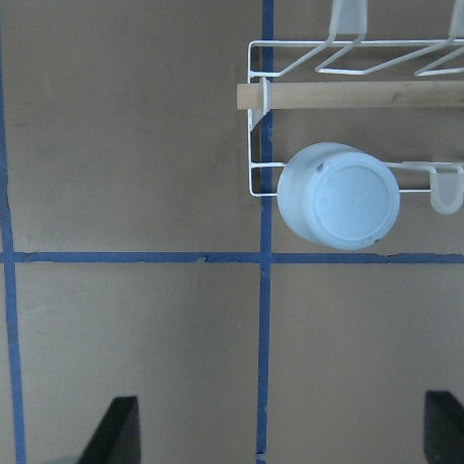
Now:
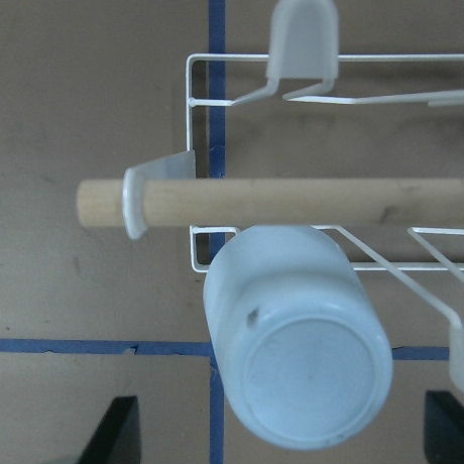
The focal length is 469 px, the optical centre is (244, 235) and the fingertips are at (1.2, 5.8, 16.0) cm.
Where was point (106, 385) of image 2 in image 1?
[183, 286]
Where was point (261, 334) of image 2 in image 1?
[325, 175]
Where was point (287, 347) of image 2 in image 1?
[340, 183]
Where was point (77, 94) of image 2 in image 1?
[168, 70]
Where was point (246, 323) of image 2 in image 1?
[316, 170]
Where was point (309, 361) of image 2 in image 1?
[351, 192]
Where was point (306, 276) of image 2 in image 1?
[347, 150]
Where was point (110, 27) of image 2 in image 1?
[192, 23]
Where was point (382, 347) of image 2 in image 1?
[393, 184]
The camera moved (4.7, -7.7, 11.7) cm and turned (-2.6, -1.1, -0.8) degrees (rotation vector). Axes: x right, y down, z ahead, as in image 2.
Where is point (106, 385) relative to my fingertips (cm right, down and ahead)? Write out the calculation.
Same point in image 1: (183, 286)
Lens distortion: small
With the camera's turn undone = (183, 286) rotated by (2.6, 1.1, 0.8) degrees = (192, 264)
Shift in y = 264 − 385 = -121 px
Pixels from centre = 264 − 235 = 29 px
Depth = (focal length × move down − pixels from centre × move ahead) / shift = (469 × (-7.7) − 29 × 11.7) / (-121) = (-3611.3 − 339.3) / (-121) = -3950.6 / (-121) = 32.6 cm
Right of the camera = (x − centre x) × depth / focal length = (106 − 244) × 32.6 / 469 = -9.6 cm
Down from the camera = (y − centre y) × depth / focal length = (385 − 235) × 32.6 / 469 = 10.4 cm
Offset = (right, down, depth) − fingertips = (-9.6, 10.4, 32.6) − (1.2, 5.8, 16.0) = (-10.8, 4.6, 16.6) cm
Between the fingers? no
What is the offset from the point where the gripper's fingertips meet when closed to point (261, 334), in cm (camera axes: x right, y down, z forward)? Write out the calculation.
Same point in image 1: (325, 175)
Lens distortion: small
With the camera's turn undone = (325, 175) rotated by (2.6, 1.1, 0.8) degrees = (336, 154)
Shift in y = 154 − 334 = -180 px
Pixels from centre = 154 − 235 = -81 px
Depth = (focal length × move down − pixels from centre × move ahead) / shift = (469 × (-7.7) − (-81) × 11.7) / (-180) = (-3611.3 − (-947.7)) / (-180) = -2663.6 / (-180) = 14.8 cm
Right of the camera = (x − centre x) × depth / focal length = (261 − 244) × 14.8 / 469 = 0.5 cm
Down from the camera = (y − centre y) × depth / focal length = (334 − 235) × 14.8 / 469 = 3.1 cm
Offset = (right, down, depth) − fingertips = (0.5, 3.1, 14.8) − (1.2, 5.8, 16.0) = (-0.7, -2.7, -1.2) cm
Between the fingers? no
